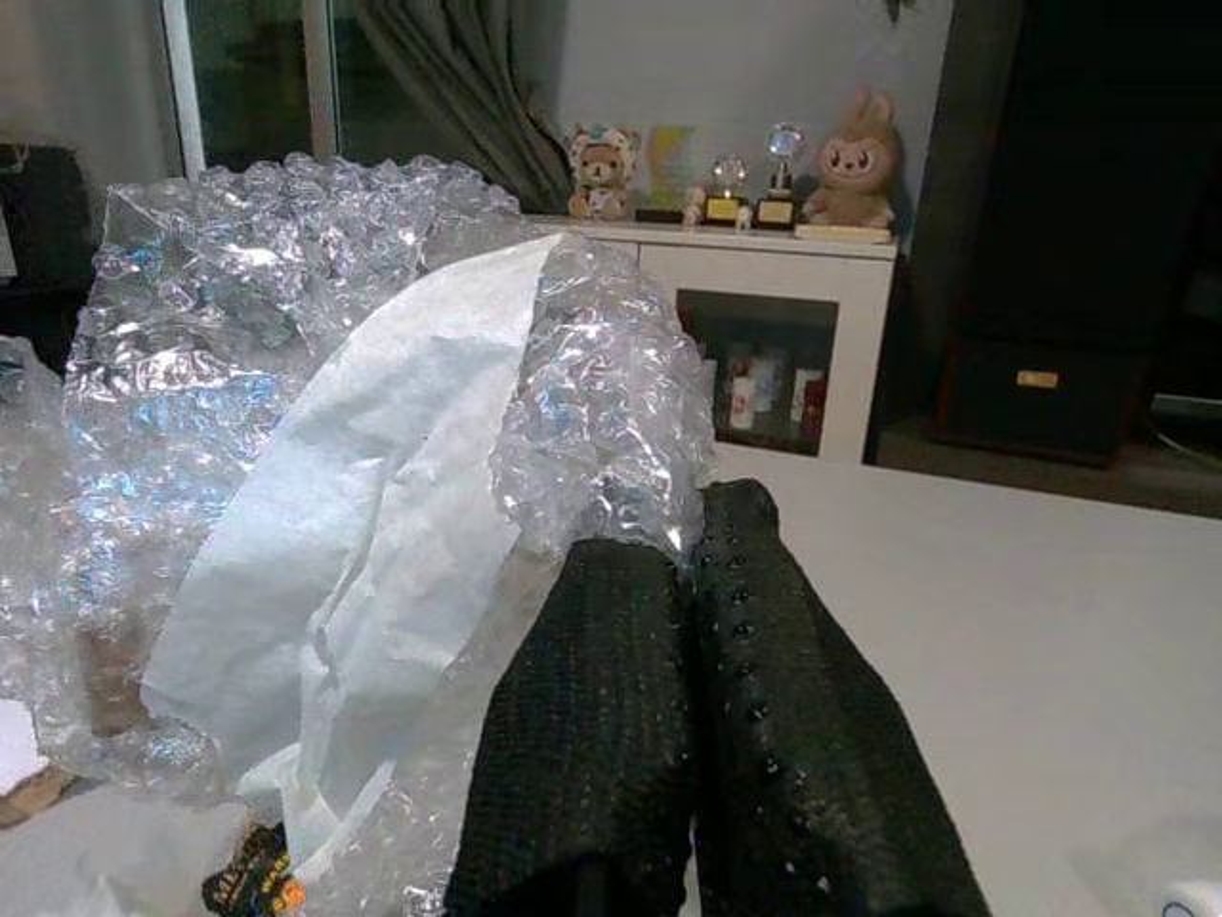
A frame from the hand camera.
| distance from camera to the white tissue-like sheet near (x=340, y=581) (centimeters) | 11.1 |
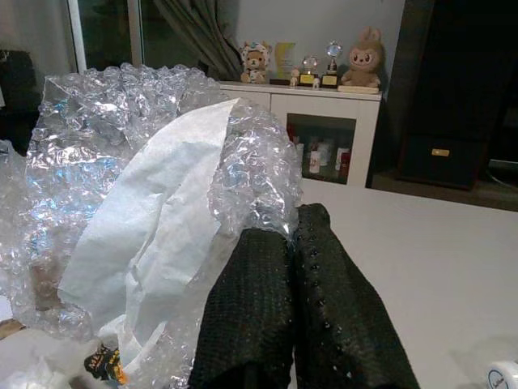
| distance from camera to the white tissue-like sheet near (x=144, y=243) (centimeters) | 10.9 |
